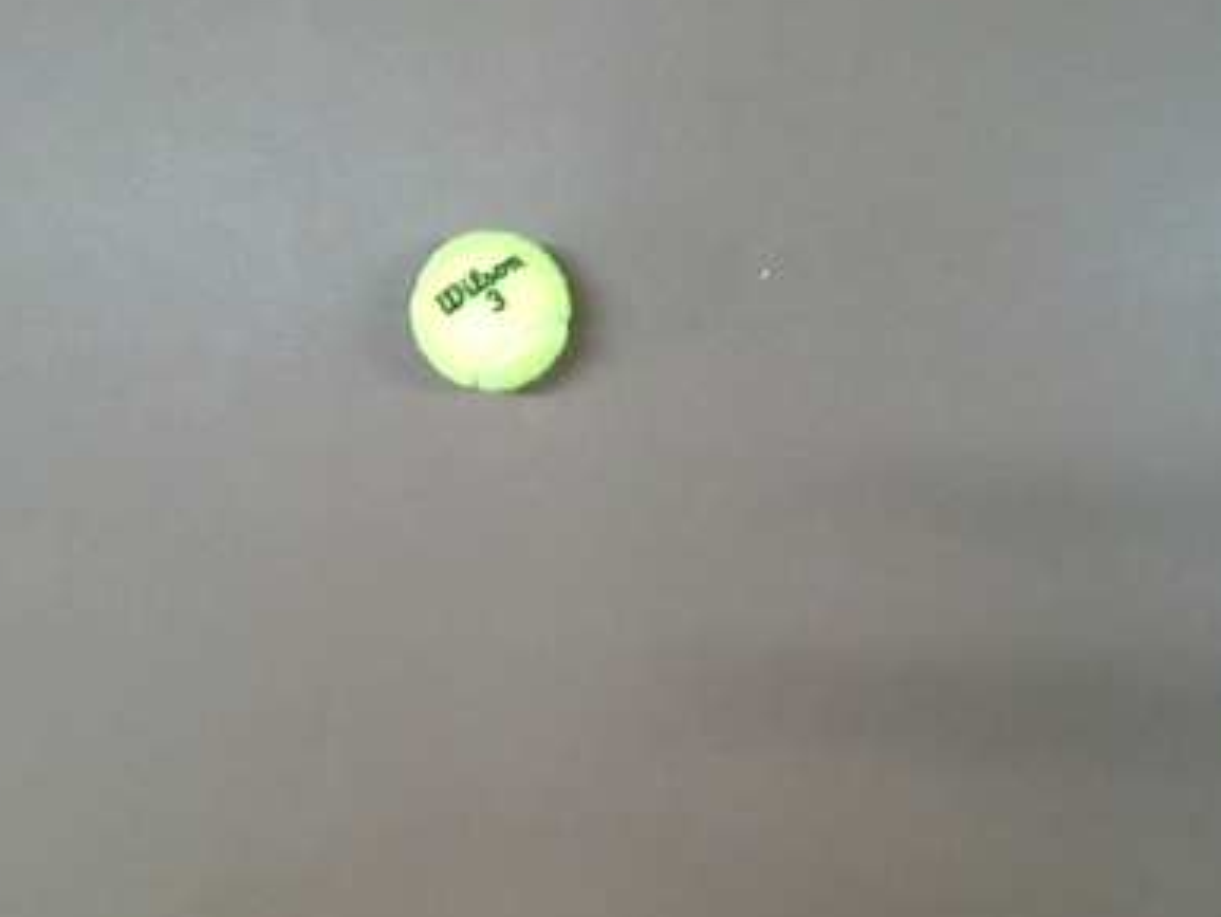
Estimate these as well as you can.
Give me the range from the camera to the tennis ball @ [486, 306]. Around 510 mm
Before I do anything, I need to know how wide the tennis ball @ [486, 306] is. Around 67 mm
